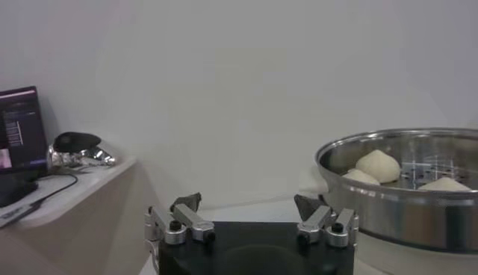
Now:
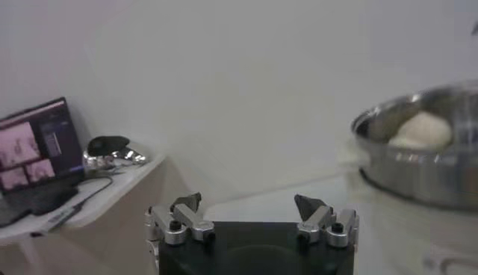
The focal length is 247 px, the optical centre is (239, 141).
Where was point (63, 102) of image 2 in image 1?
[34, 91]
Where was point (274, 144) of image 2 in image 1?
[245, 161]
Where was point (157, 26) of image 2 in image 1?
[146, 32]
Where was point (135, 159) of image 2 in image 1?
[104, 160]
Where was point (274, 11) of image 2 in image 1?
[260, 37]
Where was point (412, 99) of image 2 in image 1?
[370, 137]
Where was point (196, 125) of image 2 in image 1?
[171, 133]
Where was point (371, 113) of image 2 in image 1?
[335, 144]
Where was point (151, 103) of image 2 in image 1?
[129, 106]
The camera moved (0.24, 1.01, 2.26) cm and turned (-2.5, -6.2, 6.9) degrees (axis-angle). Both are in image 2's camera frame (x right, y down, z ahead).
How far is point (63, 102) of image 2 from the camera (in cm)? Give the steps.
Match in image 1: (34, 91)
Lens distortion: small
Without the rotation = (34, 91) rotated by (2.5, 6.2, -6.9) degrees = (70, 106)
Parallax in x = 70 - 63 = 7 px, too small to triangulate
Depth: about 71.8 cm
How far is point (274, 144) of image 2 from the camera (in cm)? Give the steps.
Match in image 1: (245, 161)
Lens distortion: small
Without the rotation = (245, 161) rotated by (2.5, 6.2, -6.9) degrees = (274, 148)
Parallax in y = 148 - 144 = 4 px, too small to triangulate
Depth: about 70.2 cm
